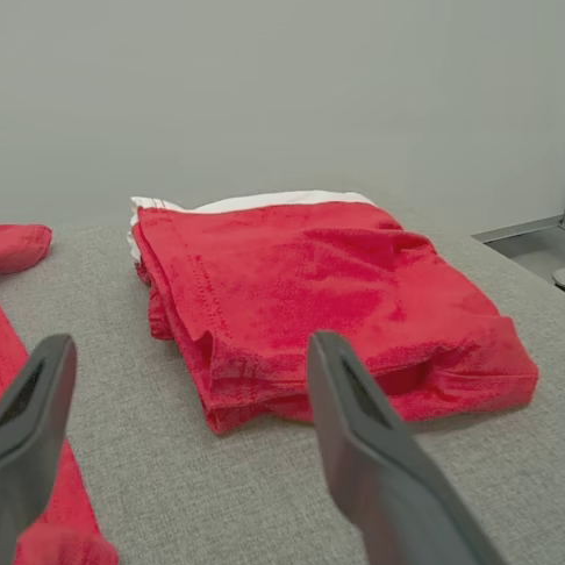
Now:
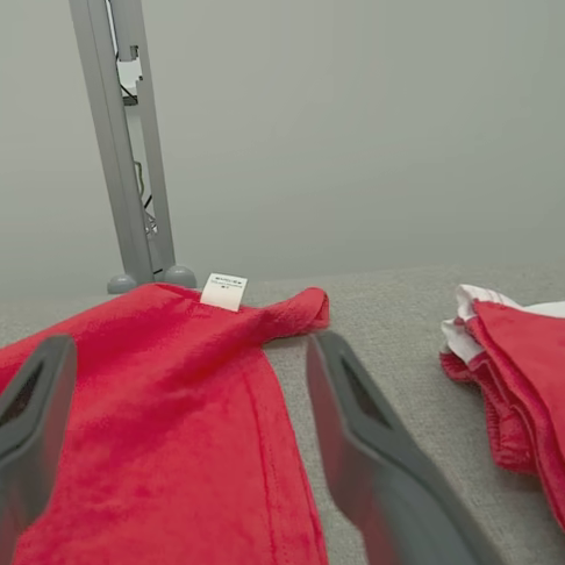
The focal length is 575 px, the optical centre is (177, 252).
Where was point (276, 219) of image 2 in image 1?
[43, 183]
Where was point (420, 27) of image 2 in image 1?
out of view
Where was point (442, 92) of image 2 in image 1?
[173, 46]
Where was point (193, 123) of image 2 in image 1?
out of view
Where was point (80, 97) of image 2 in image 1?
out of view
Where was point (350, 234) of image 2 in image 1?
[117, 188]
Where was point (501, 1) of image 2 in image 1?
out of view
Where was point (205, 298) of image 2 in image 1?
out of view
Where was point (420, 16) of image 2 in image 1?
out of view
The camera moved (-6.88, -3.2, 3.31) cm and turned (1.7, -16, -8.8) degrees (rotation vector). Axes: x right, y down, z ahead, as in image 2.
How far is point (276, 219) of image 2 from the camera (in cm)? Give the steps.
In image 1: (43, 183)
Lens distortion: small
Without the rotation = (43, 183) rotated by (-1.7, 16, 8.8) degrees = (216, 195)
Parallax in x = 216 − 276 = -60 px
Pixels from centre = 216 − 177 = 39 px
Depth = (focal length × move right − pixels from centre × move ahead) / parallax = (575 × (-6.88) − 39 × 3.31) / (-60) = (-3956 − 129.09) / (-60) = -4085.09 / (-60) = 68.1 cm
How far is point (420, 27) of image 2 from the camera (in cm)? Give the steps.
In image 1: out of view, so can't triangulate
Depth by eye ≈ 57.4 cm
